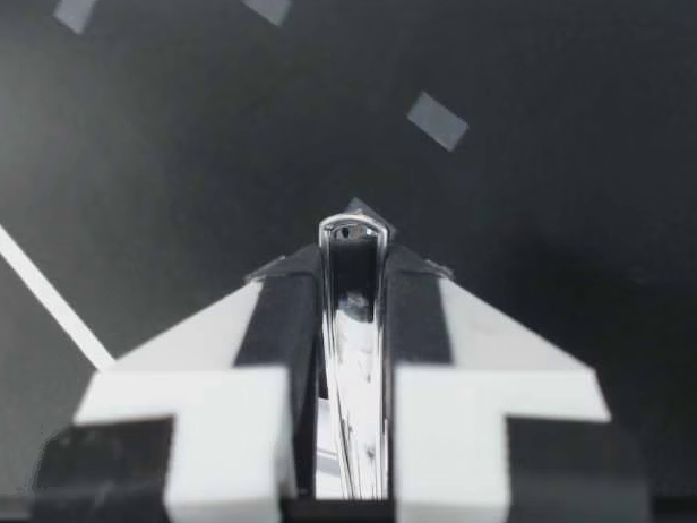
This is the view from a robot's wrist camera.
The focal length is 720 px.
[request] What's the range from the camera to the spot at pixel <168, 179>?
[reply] The camera is 27.9 centimeters from the spot at pixel <168, 179>.
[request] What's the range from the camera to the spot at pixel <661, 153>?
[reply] The camera is 19.0 centimeters from the spot at pixel <661, 153>.
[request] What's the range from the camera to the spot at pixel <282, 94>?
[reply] The camera is 25.3 centimeters from the spot at pixel <282, 94>.
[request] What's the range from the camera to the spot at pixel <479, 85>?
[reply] The camera is 21.7 centimeters from the spot at pixel <479, 85>.
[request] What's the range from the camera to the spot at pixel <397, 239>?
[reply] The camera is 22.8 centimeters from the spot at pixel <397, 239>.
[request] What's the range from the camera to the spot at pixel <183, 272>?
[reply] The camera is 27.3 centimeters from the spot at pixel <183, 272>.
